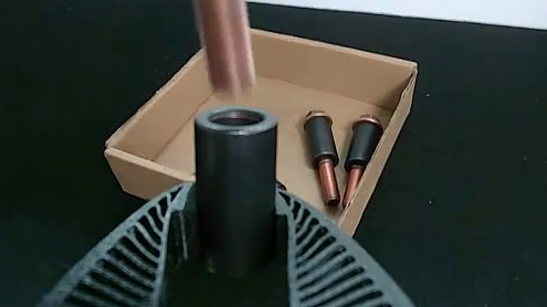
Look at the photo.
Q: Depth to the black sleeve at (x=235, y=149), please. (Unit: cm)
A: 11.1 cm.
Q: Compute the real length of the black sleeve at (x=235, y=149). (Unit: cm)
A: 4.2 cm.
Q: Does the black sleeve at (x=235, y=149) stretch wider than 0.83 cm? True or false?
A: True.
